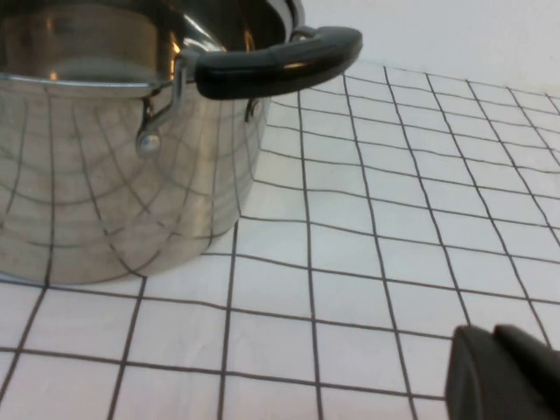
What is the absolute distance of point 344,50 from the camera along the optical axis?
20.7 centimetres

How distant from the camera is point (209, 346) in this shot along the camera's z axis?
11.39 inches

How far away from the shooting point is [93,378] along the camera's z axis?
0.857ft

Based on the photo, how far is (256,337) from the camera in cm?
30.0

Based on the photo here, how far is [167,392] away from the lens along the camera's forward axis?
0.868 feet

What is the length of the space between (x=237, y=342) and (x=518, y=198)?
0.30m

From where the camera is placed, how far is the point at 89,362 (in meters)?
0.27

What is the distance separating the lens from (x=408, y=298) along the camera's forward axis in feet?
1.15

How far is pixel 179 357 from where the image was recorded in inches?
11.03

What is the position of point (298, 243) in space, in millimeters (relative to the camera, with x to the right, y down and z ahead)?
(14, 15, 364)

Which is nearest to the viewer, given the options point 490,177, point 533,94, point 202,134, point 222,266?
point 202,134

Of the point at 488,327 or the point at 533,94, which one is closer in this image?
the point at 488,327

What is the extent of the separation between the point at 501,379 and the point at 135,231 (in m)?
0.22

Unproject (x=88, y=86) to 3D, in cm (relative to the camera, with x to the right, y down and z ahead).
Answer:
(-7.1, -5.1, 20.1)

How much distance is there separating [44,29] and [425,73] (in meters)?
0.42

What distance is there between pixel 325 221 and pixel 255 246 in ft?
0.20

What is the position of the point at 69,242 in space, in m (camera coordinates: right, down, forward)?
(-0.105, 0.011, 0.270)

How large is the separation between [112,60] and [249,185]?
0.533ft

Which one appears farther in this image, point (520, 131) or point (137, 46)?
point (520, 131)

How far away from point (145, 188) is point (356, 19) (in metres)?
0.41

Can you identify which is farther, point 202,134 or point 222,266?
point 222,266

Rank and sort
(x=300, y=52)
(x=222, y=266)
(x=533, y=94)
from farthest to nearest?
(x=533, y=94), (x=222, y=266), (x=300, y=52)

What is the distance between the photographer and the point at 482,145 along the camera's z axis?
528 mm
